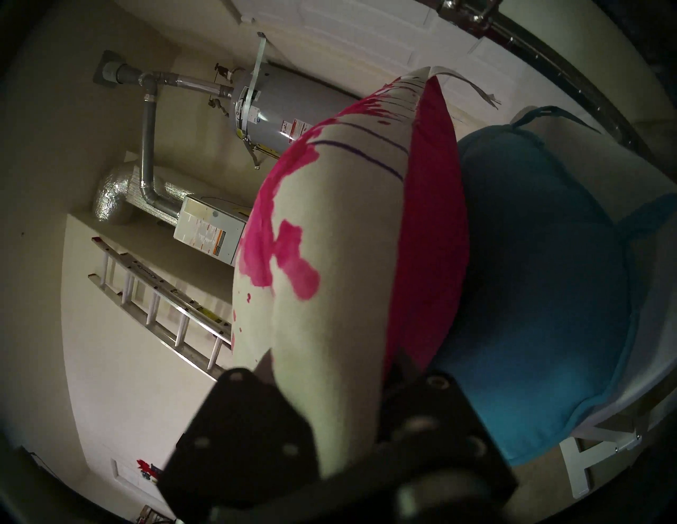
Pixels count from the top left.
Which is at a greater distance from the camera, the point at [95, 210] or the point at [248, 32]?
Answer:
the point at [95, 210]
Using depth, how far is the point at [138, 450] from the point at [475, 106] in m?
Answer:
~4.30 m
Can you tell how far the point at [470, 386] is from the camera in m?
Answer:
~0.15 m
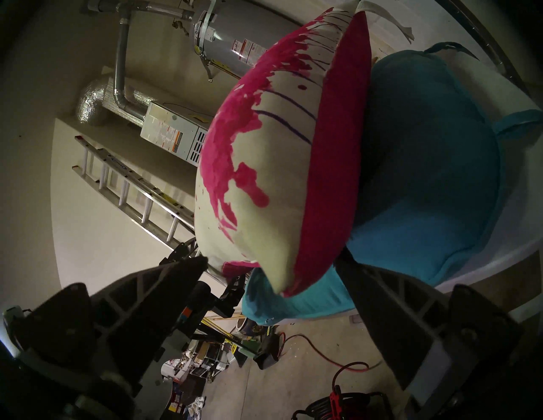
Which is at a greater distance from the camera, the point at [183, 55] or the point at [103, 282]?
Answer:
the point at [103, 282]
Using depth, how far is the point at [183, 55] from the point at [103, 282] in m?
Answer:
~3.05 m
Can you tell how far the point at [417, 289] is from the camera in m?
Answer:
~0.07 m
